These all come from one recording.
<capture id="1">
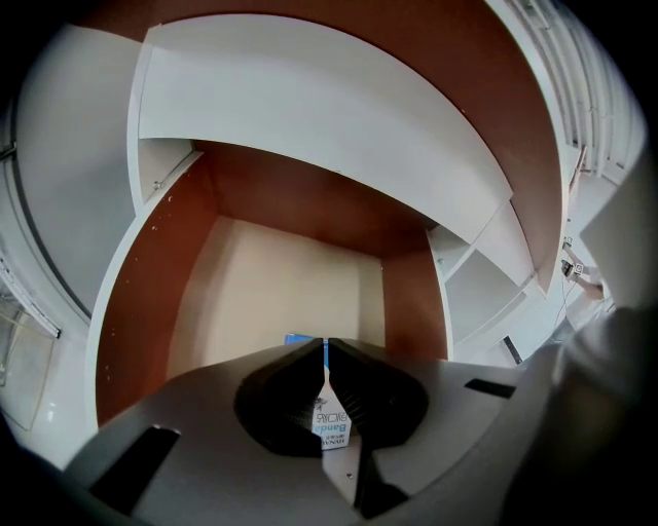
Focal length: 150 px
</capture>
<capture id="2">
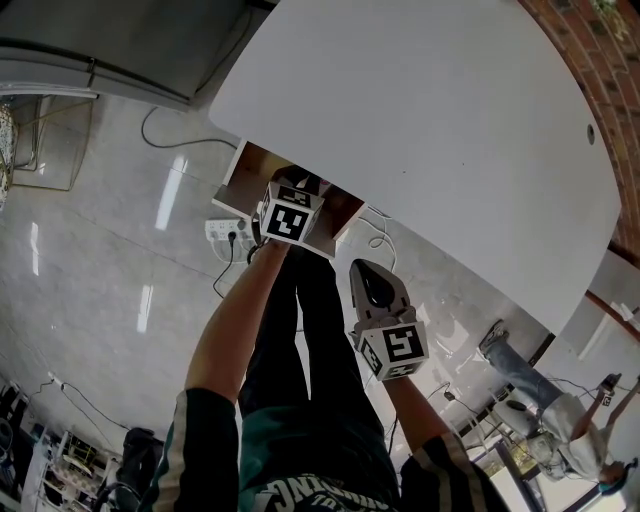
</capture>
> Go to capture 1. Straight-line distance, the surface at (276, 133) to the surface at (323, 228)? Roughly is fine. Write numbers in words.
six inches
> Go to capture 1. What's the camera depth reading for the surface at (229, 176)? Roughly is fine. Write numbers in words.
six inches
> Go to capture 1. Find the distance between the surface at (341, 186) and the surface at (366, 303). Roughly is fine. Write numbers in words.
six inches
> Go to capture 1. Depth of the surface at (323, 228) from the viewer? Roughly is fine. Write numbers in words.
eight inches
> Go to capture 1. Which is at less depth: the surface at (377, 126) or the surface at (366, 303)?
the surface at (377, 126)
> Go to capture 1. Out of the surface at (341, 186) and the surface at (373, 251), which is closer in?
the surface at (341, 186)
